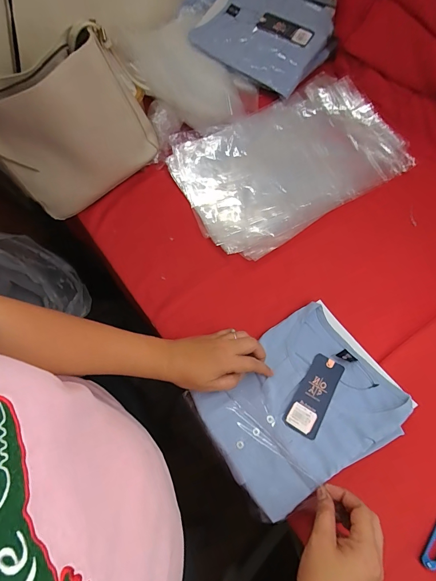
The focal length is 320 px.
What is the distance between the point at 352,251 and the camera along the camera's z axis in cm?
58.7

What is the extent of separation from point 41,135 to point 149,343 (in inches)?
14.86

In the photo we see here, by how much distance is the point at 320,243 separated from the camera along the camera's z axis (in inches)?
23.15

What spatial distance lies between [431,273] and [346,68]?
466 mm

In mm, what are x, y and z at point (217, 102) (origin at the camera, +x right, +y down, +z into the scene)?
(-1, -384, 659)

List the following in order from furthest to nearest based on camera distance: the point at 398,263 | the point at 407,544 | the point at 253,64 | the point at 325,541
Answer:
1. the point at 253,64
2. the point at 398,263
3. the point at 407,544
4. the point at 325,541

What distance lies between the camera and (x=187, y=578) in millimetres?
1112

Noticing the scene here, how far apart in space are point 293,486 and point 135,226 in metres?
0.506

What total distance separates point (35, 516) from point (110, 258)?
0.485 metres

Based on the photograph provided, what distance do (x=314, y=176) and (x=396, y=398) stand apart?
0.410 meters

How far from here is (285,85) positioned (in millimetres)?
689

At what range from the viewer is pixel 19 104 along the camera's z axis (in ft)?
1.525

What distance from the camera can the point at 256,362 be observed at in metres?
0.482

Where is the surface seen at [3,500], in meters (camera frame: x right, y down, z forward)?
(-0.115, 0.112, 0.173)

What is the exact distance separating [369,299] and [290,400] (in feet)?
0.742

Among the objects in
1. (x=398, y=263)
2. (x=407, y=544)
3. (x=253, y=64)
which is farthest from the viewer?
(x=253, y=64)

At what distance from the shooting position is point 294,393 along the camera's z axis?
0.485 meters

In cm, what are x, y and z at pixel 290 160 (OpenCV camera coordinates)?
(14.3, -25.6, 64.0)

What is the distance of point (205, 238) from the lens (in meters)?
0.594

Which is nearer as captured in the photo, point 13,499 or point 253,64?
point 13,499

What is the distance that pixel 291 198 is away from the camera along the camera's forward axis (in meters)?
0.607

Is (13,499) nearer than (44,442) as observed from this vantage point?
Yes

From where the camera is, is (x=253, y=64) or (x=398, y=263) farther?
(x=253, y=64)
